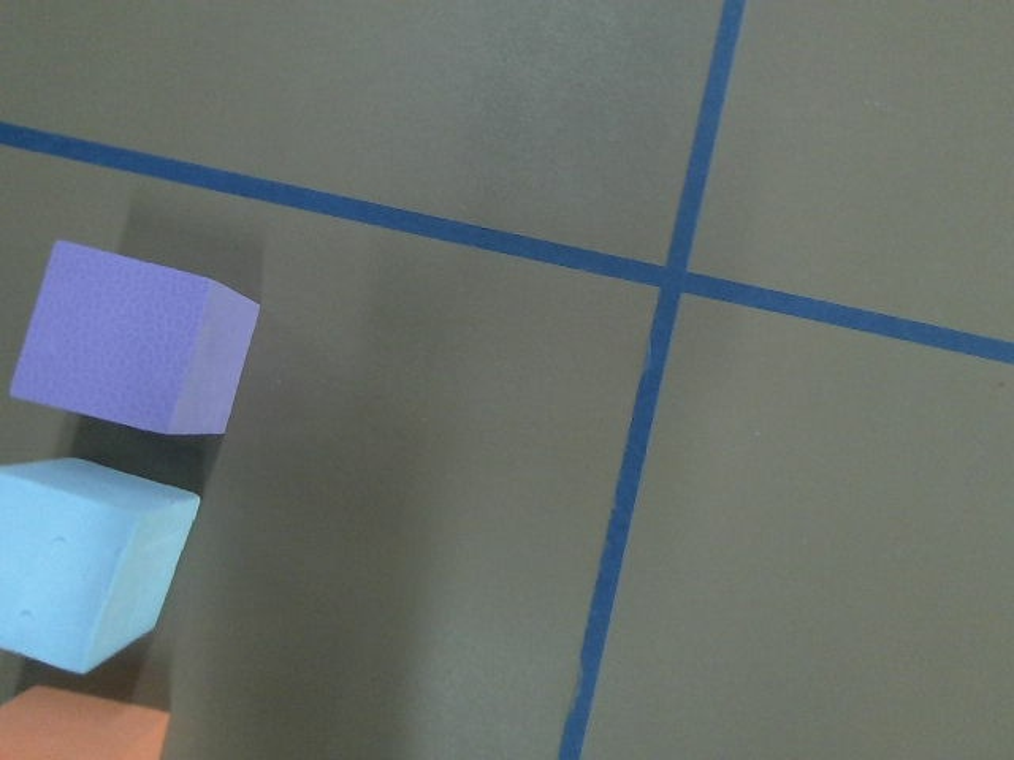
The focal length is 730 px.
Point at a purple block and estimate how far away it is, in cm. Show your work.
Location: (135, 338)
Edge pixels: (115, 423), (156, 265)
Span in pixels = sqrt((156 - 115)^2 + (423 - 265)^2) = 163 px
Real span ≈ 6.0 cm
Depth = focal length * real span / span in pixels = 730 * 6.0 / 163 = 26.9 cm
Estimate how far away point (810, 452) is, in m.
0.341
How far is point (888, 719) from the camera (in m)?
0.337
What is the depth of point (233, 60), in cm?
33.8
